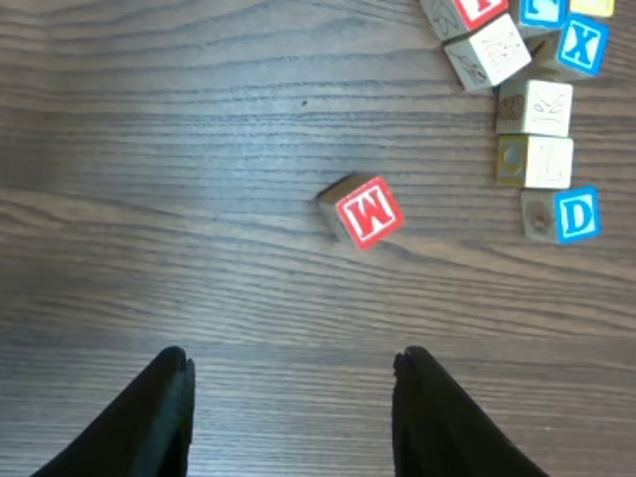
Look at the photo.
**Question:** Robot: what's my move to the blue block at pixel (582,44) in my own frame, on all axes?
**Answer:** right: 17.0 centimetres, up: 0.6 centimetres and forward: 24.6 centimetres

